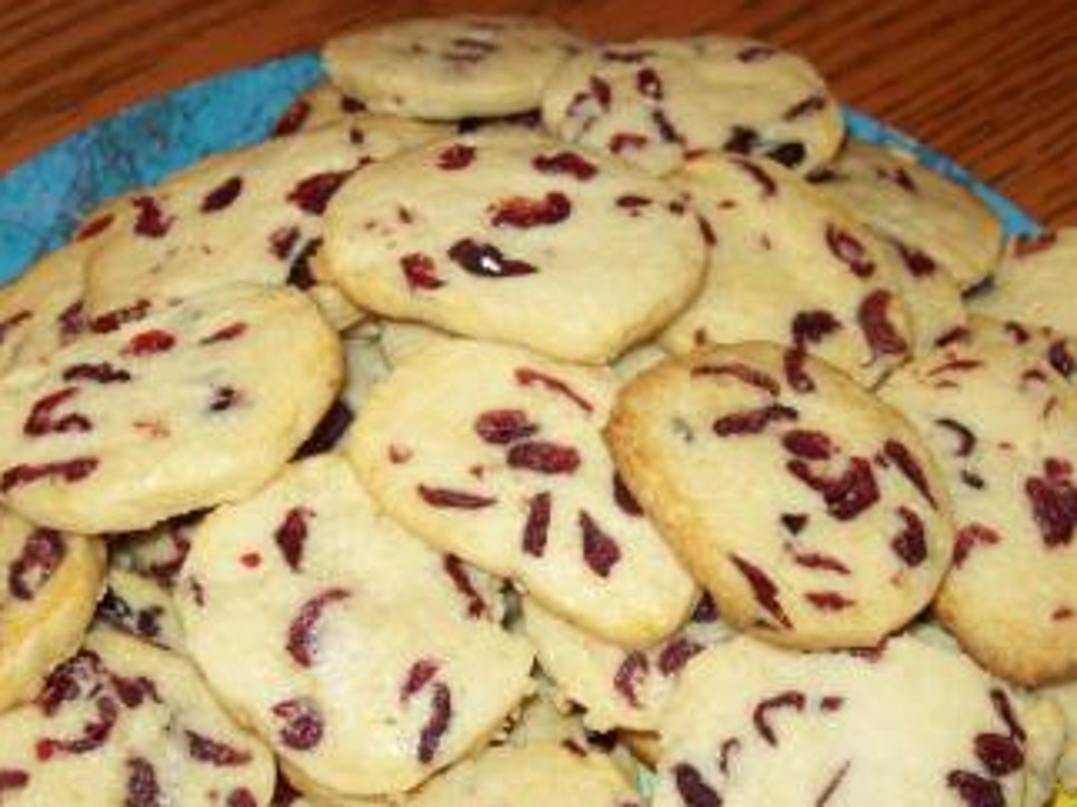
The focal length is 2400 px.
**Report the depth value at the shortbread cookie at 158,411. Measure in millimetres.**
Looks like 401 mm.

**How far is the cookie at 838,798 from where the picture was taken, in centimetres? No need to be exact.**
It's about 39 cm away.

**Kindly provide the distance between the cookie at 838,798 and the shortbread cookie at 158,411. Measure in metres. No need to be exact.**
My estimate is 0.13 m.

